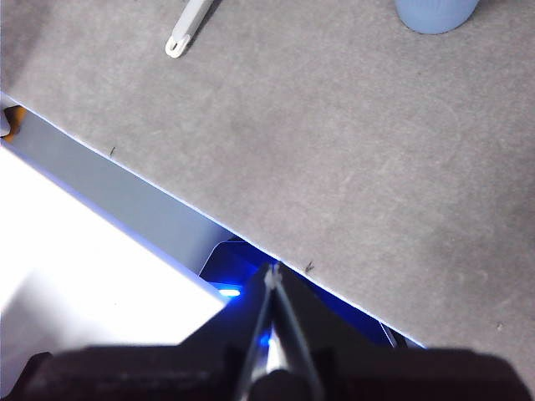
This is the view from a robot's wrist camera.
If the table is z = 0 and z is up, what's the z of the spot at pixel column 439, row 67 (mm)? 0 mm
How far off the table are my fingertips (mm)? 152 mm
